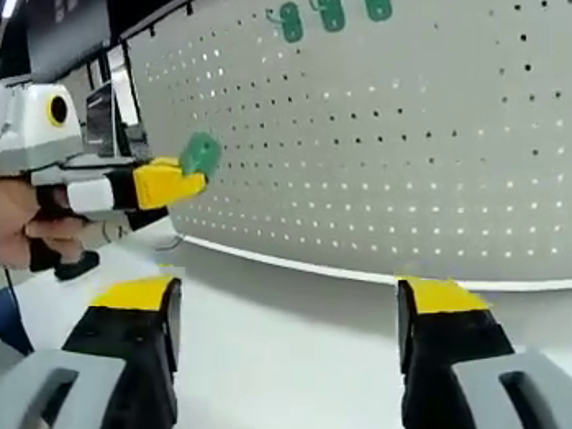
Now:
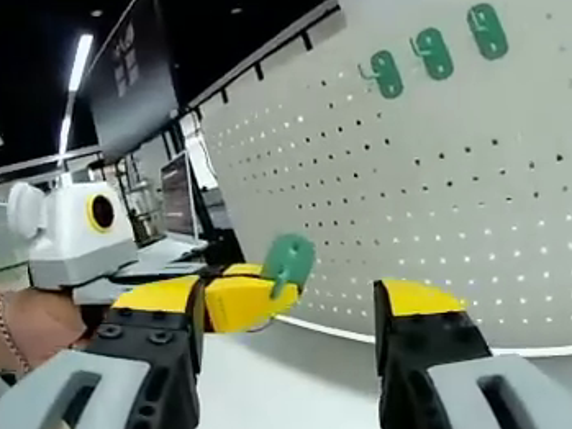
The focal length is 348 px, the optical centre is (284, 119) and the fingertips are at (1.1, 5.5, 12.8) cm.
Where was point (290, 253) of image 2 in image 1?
[202, 151]
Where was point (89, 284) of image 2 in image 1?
[44, 169]
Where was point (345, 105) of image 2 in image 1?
[254, 44]
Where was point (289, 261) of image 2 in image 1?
[200, 156]
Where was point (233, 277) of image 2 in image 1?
[156, 165]
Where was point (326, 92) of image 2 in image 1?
[241, 32]
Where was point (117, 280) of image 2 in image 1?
[65, 169]
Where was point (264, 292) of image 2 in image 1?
[177, 175]
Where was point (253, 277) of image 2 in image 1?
[171, 166]
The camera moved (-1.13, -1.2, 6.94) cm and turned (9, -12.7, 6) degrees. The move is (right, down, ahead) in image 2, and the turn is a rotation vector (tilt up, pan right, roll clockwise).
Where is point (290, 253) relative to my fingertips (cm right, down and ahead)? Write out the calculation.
In image 1: (202, 151)
Lens distortion: too large to triangulate
Depth ≈ 17.4 cm
Right of the camera ≈ 0.4 cm
Down from the camera ≈ 7.1 cm
From the fingertips = (right, down, depth) - fingertips = (0.4, 7.1, 17.4) - (1.1, 5.5, 12.8) = (-0.7, 1.6, 4.6) cm
Between the fingers? no
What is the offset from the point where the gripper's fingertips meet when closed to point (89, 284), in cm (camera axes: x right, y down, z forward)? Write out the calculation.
In image 1: (44, 169)
Lens distortion: too large to triangulate
Depth ≈ 17.1 cm
Right of the camera ≈ -11.9 cm
Down from the camera ≈ 10.1 cm
From the fingertips = (right, down, depth) - fingertips = (-11.9, 10.1, 17.1) - (1.1, 5.5, 12.8) = (-13.0, 4.6, 4.3) cm
Between the fingers? no
